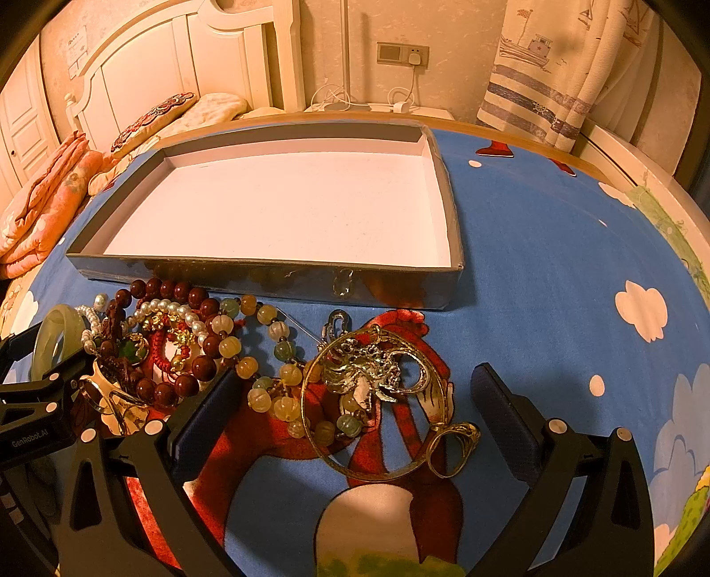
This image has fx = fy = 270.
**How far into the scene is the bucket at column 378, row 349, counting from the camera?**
I don't see a bucket.

**What depth does the camera see the empty shallow grey box at column 266, row 271 at?**
117 mm

**Work out whether the surface at column 281, row 331 or the surface at column 488, row 254 is the more distant one.**
the surface at column 488, row 254

